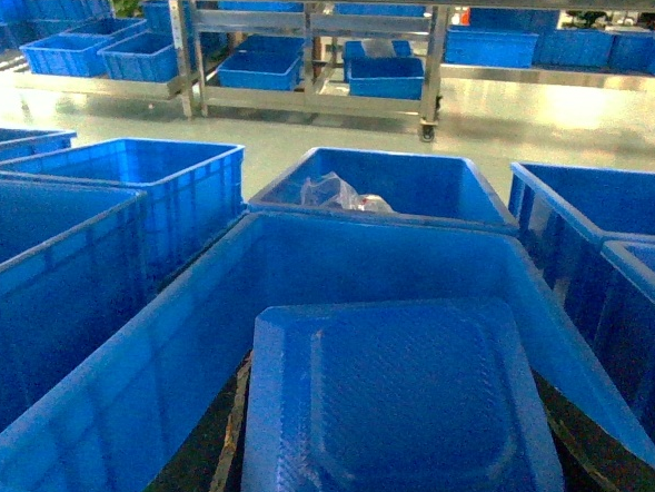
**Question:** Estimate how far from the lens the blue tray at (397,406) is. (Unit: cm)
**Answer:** approx. 6.4cm

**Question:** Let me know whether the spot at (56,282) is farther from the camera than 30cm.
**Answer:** yes

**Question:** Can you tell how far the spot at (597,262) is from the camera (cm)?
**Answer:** approx. 54.1cm

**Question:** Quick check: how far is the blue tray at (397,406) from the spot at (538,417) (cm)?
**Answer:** approx. 2.1cm

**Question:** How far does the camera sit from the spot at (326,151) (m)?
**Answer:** approx. 0.998m

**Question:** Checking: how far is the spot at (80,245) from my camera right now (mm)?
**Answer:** approx. 492mm

